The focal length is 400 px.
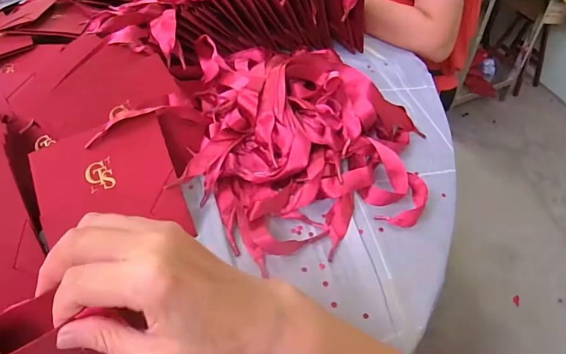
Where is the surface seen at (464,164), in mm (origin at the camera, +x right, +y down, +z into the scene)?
(801, -82, 1675)

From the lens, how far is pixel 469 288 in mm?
1268

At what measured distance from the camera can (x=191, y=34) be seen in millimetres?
491

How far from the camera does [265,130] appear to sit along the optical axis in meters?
0.403

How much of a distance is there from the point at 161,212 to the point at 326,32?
0.378 meters

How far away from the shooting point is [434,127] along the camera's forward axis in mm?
512

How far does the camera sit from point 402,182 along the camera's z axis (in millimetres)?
410

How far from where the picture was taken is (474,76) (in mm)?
1872

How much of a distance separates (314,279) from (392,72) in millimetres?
384

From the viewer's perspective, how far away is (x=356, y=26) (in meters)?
0.586

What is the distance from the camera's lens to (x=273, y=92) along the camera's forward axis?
0.413 meters

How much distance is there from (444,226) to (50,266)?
1.182ft

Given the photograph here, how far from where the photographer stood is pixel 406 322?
1.046 ft

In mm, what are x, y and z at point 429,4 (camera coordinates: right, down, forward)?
(244, -313, 627)

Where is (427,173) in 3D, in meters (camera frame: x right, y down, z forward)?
(0.166, -0.009, 0.446)

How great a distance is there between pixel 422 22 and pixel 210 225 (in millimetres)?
498
